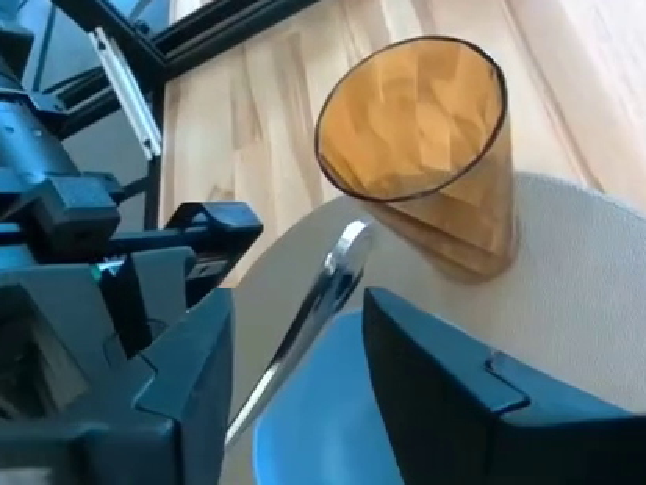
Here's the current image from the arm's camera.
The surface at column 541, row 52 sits 40.4 centimetres from the camera.
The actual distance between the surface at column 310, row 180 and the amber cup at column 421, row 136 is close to 17.9 centimetres.
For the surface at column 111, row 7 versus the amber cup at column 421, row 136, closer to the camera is the amber cup at column 421, row 136.
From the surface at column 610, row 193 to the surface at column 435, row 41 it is 17.2 centimetres.
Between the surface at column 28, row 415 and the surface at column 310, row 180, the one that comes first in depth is the surface at column 28, row 415.
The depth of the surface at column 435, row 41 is 24.9 centimetres.
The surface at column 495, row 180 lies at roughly 23.7 centimetres from the camera.
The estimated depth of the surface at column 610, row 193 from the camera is 34.5 centimetres.
